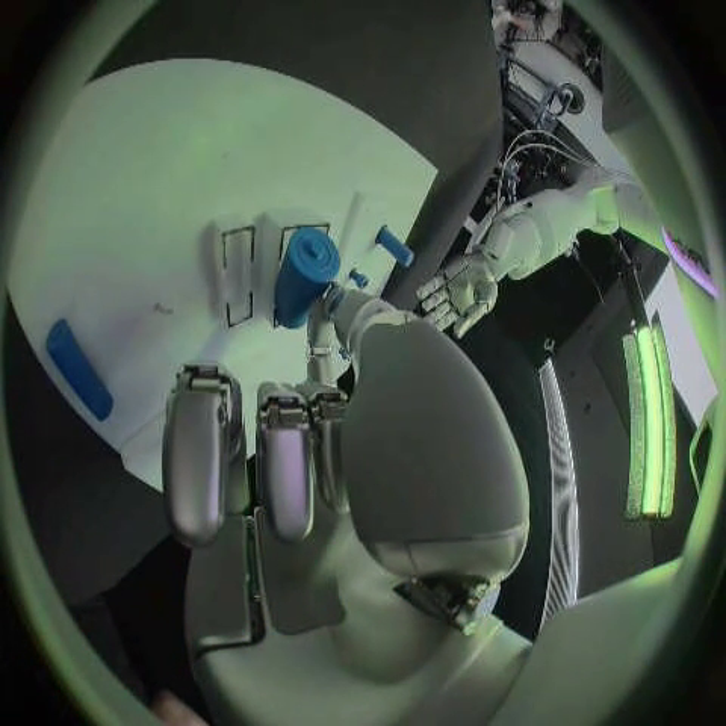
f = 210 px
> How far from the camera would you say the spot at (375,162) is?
14.9 cm, roughly.
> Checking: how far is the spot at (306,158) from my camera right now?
I'd say 10.0 cm.
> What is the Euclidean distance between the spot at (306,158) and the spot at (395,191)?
Approximately 13.8 cm.
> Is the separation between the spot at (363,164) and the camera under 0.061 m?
No.
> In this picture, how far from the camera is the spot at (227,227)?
Around 9.0 cm.
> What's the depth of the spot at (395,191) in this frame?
I'd say 20.2 cm.
